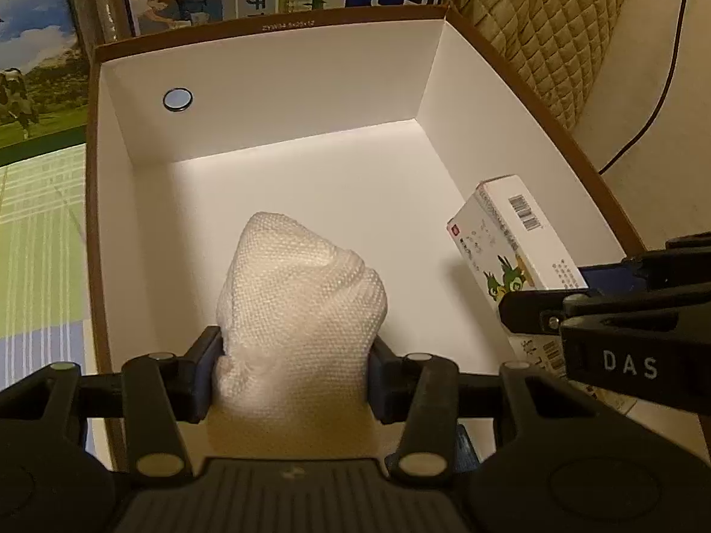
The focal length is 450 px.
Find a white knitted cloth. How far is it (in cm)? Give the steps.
Position in the image: (302, 309)
Endpoints: (222, 333), (371, 342)
Size in pixels = sqrt((371 - 222)**2 + (342 - 333)**2) = 149 px
Physical size ~ 4.4 cm
Distance from the camera = focal length * physical size / size in pixels = 450 * 4.4 / 149 = 13.3 cm
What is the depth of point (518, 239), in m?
0.18
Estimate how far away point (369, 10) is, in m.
0.27
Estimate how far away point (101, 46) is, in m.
0.23
